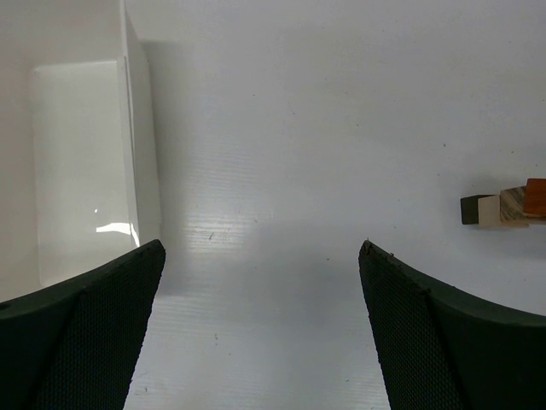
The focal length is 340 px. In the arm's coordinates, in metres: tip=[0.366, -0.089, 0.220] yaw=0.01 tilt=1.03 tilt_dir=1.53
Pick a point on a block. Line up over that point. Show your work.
Block: pixel (535, 196)
Spot straight below the gripper: (251, 253)
Offset right in the image ≈ 0.235 m
Offset up in the image ≈ 0.048 m
Image right, in the arm's axes = (cos(yaw), sin(yaw)) = (cos(0.01), sin(0.01)) = (1.000, 0.010)
Image up, in the arm's axes = (-sin(yaw), cos(yaw)) = (-0.010, 1.000)
Move = offset right × image right + offset up × image up = 0.235 × (1.000, 0.010) + 0.048 × (-0.010, 1.000) = (0.235, 0.050) m
New position = tip + move = (0.366, -0.089) + (0.235, 0.050) = (0.601, -0.039) m
Length of the move = √(0.235² + 0.050²) = 0.240 m
Lined up before the move (within 0.02 m)? 0.240 ≥ 0.02, so no
